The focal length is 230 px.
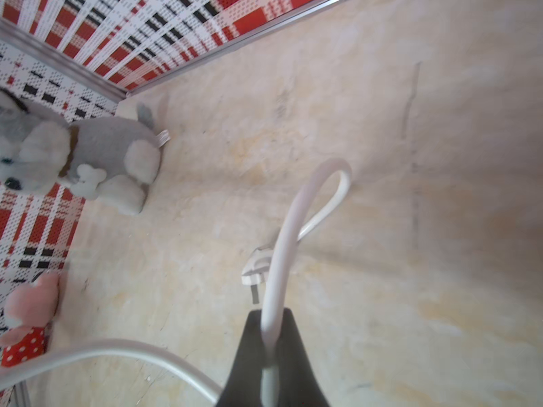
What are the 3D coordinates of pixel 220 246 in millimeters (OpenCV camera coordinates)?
(-62, 49, 278)

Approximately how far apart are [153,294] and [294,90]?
32.8 cm

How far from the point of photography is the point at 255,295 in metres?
0.232

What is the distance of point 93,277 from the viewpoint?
47.1cm

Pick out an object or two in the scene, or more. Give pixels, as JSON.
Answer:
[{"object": "plug", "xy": [256, 270]}, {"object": "cord", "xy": [278, 253]}]

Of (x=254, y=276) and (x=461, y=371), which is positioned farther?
(x=254, y=276)

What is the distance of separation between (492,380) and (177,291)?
30.5 centimetres

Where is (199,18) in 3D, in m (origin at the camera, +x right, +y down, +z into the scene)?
(-0.132, -0.314, 0.408)

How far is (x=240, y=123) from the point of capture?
31.4 cm

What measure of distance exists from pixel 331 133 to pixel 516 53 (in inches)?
5.26

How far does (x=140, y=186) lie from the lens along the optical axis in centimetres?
40.7

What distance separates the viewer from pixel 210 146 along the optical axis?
13.40 inches

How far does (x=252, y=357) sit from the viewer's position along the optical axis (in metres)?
0.069

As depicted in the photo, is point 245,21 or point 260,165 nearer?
point 260,165

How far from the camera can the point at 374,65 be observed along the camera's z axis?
0.717 feet

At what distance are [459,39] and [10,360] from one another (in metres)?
0.851

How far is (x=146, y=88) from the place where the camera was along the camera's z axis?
591mm

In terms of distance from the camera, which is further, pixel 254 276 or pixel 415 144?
pixel 254 276
